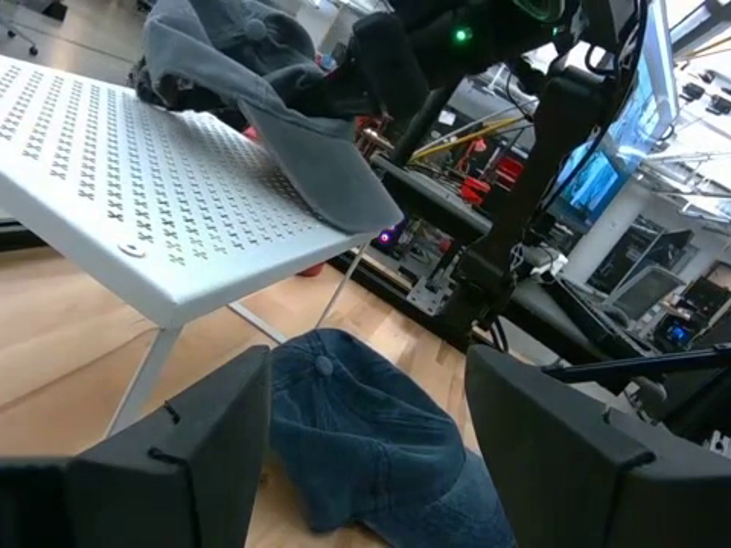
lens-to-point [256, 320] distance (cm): 52.5
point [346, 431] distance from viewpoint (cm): 35.6
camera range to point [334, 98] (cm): 33.3
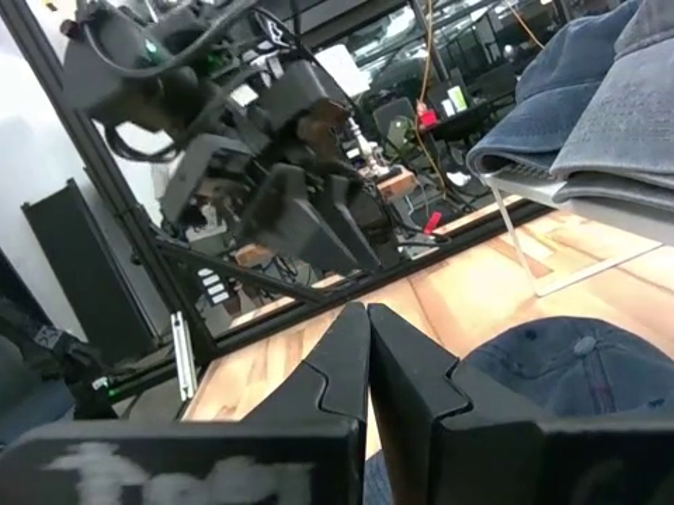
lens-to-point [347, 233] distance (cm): 33.1
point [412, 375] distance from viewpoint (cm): 7.2
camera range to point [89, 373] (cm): 85.6
